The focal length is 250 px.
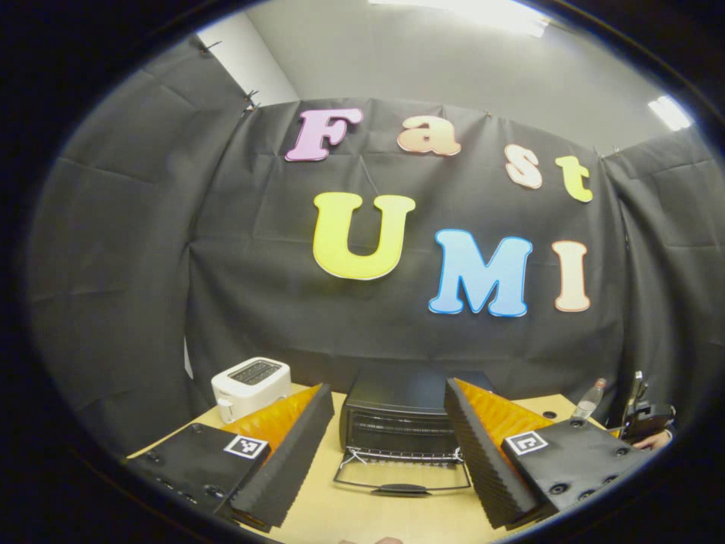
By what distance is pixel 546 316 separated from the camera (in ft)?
2.287

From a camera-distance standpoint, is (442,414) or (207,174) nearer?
(442,414)

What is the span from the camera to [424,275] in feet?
2.552

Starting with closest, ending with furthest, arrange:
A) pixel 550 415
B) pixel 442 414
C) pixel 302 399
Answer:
1. pixel 302 399
2. pixel 442 414
3. pixel 550 415

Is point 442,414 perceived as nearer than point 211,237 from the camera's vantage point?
Yes

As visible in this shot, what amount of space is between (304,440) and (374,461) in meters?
0.496

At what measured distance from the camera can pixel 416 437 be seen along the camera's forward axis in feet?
1.509

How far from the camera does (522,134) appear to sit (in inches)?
28.18

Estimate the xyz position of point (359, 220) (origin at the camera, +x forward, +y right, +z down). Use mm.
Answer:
(819, -11, -203)

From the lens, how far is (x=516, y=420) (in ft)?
0.238

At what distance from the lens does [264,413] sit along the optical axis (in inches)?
3.88

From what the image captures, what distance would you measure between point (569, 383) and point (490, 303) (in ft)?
1.962

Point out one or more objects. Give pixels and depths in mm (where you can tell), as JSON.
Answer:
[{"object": "toaster", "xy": [251, 379], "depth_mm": 488}, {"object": "glass door", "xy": [403, 477]}, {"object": "black electric oven", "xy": [401, 419], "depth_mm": 381}]

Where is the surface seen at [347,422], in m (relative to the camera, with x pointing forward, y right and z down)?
(0.405, -0.040, 0.349)

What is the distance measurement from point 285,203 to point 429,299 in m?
0.642

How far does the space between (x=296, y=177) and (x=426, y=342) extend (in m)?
0.830

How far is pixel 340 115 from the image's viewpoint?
2.697 feet

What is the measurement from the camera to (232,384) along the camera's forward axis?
1.443ft
